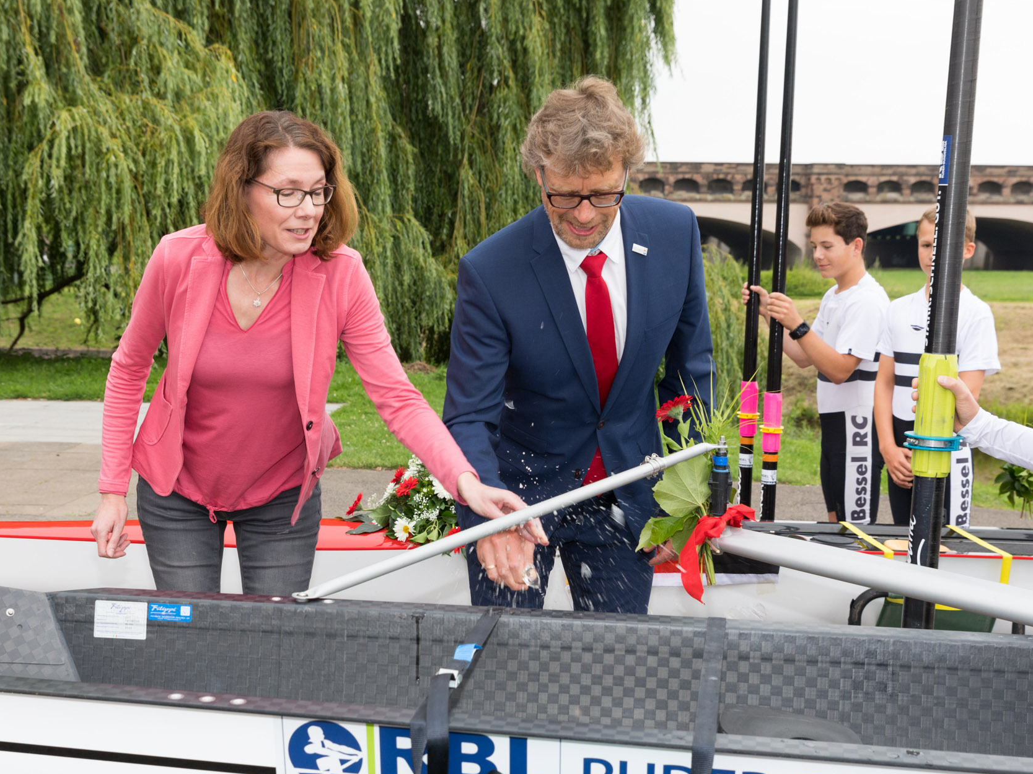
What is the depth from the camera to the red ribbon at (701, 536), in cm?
257.4
